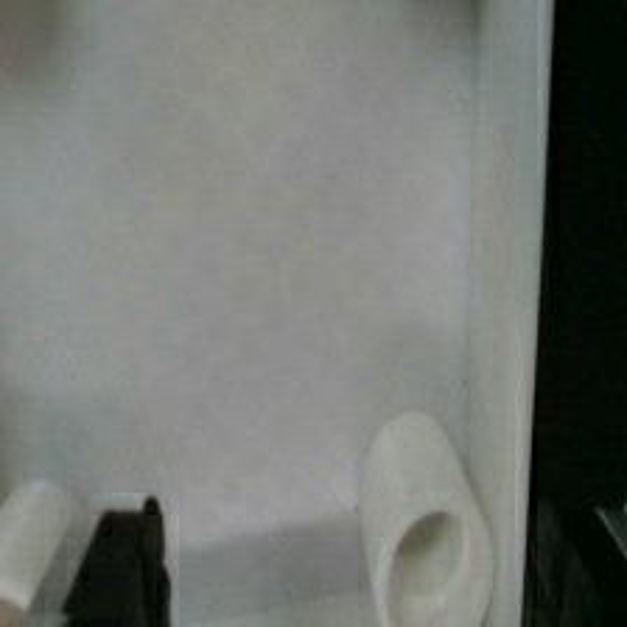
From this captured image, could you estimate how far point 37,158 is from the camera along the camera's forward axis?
0.384ft

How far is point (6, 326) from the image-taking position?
12.4cm

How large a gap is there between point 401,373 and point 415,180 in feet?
0.111

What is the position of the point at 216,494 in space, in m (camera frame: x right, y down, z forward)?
(-0.032, 0.033, 0.139)

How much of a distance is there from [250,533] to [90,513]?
0.049 metres

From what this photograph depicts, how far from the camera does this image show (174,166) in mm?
121

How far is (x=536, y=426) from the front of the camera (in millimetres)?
146

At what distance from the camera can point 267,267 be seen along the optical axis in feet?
0.420

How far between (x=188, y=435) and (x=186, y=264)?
0.030 metres

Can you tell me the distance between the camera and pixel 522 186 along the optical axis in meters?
0.110

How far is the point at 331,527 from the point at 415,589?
0.092ft

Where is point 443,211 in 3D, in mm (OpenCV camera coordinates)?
(37, -16, 130)

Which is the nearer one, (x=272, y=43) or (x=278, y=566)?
(x=272, y=43)

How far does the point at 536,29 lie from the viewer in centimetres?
10.2

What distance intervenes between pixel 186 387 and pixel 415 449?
6.8 centimetres

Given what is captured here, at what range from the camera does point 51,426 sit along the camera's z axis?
0.131 meters

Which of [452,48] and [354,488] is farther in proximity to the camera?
[354,488]

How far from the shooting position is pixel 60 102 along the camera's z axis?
0.115m

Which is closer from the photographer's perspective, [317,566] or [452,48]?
[452,48]

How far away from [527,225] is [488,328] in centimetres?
2.2

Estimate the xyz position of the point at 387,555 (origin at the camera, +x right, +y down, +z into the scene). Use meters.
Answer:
(0.019, 0.037, 0.119)
